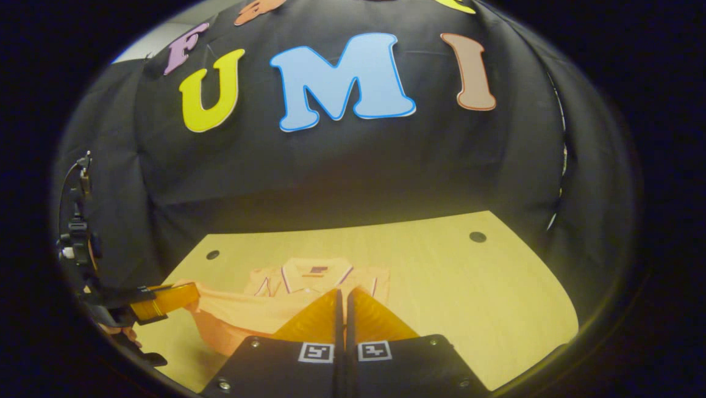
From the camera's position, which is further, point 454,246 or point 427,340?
point 454,246

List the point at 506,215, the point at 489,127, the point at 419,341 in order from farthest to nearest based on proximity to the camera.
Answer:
the point at 506,215
the point at 489,127
the point at 419,341

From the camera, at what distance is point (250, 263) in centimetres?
45.5

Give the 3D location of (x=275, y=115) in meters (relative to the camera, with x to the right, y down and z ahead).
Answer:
(-0.202, -0.258, 0.444)

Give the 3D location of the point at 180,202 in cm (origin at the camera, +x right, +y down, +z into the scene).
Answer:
(-67.9, 0.1, 53.8)

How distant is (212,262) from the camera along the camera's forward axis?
0.453 metres

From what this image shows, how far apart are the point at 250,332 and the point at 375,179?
1.576 feet

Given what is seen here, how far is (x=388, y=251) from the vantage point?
0.472 m

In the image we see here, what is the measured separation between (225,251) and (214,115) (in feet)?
1.630

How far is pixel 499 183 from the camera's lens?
0.514 meters

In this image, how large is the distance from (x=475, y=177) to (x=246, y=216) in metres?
0.755

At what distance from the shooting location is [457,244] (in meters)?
0.455

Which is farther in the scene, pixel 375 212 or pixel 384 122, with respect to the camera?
pixel 375 212

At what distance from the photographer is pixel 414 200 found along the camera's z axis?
21.90 inches

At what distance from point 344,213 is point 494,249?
0.452 metres

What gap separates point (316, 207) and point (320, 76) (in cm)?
41.6

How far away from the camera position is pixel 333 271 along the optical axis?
409 millimetres

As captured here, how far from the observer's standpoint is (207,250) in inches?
20.08

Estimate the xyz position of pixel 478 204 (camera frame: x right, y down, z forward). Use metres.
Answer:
(0.432, 0.016, 0.568)

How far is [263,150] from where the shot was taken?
0.486m

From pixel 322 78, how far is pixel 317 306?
1.680 ft

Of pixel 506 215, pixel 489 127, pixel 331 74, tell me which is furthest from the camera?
pixel 506 215

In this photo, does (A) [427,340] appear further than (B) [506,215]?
No
